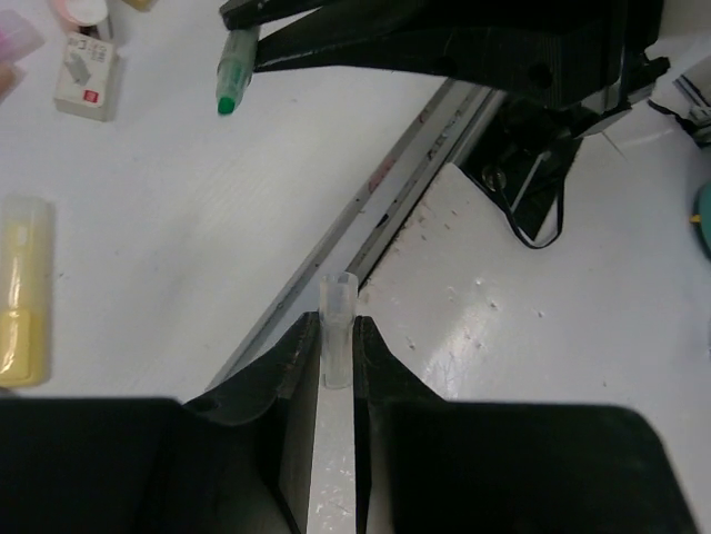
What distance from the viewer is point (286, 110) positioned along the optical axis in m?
0.370

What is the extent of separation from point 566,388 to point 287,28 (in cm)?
42.3

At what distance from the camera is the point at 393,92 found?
0.422 meters

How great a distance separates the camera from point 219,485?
0.049 m

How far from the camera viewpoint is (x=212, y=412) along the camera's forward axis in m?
0.069

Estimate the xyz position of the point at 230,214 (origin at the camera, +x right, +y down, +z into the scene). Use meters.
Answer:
(-0.093, -0.046, 0.334)

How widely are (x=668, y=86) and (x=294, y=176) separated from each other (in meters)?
0.587

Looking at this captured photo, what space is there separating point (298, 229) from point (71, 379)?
0.188 metres

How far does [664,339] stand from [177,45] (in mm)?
603

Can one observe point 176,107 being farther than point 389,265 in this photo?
No

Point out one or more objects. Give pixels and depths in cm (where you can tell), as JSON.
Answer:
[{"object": "yellow marker", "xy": [24, 289], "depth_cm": 26.2}, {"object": "clear cap", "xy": [338, 300]}, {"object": "white eraser", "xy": [89, 73], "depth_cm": 29.7}]

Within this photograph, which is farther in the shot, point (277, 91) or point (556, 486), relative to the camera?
point (277, 91)

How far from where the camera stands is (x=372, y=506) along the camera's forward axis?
0.204 feet

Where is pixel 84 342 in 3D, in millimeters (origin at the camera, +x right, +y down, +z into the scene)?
(-173, 44, 279)

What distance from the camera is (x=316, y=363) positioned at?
12.4 centimetres

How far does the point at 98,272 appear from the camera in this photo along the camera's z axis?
29.0 cm

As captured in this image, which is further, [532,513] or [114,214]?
[114,214]

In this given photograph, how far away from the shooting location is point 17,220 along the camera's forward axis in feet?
0.886
